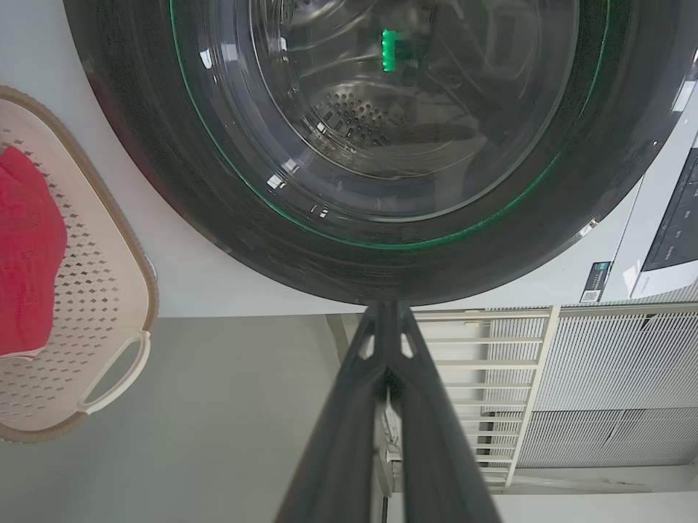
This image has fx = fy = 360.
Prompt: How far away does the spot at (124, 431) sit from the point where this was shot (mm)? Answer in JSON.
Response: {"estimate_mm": 594}

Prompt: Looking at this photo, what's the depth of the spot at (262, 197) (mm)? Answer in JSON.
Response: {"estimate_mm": 391}

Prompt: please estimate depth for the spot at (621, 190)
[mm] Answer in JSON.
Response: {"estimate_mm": 280}

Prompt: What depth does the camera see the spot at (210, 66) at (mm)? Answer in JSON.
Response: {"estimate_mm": 330}

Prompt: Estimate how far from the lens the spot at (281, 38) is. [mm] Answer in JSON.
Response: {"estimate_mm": 336}

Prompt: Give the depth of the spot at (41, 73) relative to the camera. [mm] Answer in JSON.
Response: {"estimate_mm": 377}

